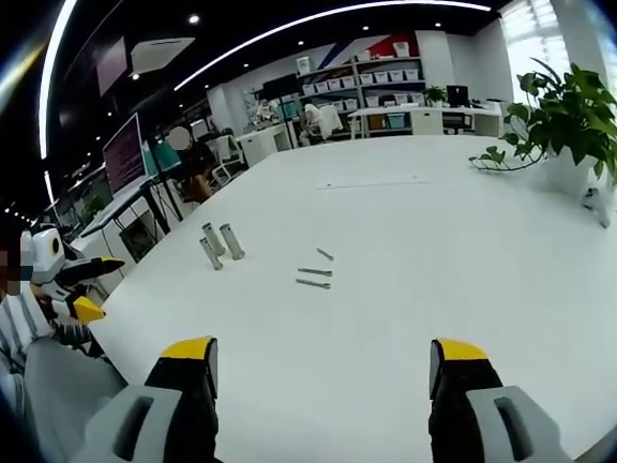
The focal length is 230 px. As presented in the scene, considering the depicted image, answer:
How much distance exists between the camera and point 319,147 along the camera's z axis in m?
1.055

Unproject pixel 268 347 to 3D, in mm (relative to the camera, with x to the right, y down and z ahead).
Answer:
(-45, 127, 225)

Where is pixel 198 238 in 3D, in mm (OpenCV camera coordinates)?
(-272, 15, 518)

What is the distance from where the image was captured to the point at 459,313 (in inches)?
7.63

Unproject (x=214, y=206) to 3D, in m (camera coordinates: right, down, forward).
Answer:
(-0.301, -0.083, 0.687)

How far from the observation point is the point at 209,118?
5.246 m

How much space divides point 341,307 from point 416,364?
0.362 ft

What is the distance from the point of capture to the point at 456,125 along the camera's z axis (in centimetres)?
290.7

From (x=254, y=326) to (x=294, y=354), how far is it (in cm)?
6.8

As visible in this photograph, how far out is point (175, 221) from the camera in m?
1.928

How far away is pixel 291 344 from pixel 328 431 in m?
0.105

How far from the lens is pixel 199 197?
2.111 meters

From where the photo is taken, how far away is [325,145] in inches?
41.72

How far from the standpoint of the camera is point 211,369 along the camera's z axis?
0.112m

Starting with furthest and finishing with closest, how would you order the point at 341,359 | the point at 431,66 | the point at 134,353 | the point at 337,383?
the point at 431,66
the point at 134,353
the point at 341,359
the point at 337,383

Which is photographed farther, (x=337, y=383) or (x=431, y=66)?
(x=431, y=66)

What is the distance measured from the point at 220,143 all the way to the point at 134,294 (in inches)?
130.16

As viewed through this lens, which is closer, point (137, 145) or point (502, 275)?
point (502, 275)

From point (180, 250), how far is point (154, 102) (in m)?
1.762

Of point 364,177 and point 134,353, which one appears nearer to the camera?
point 134,353

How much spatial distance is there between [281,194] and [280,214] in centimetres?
12.8

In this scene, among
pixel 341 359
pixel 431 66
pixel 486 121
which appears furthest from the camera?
pixel 431 66

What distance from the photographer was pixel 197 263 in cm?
41.8
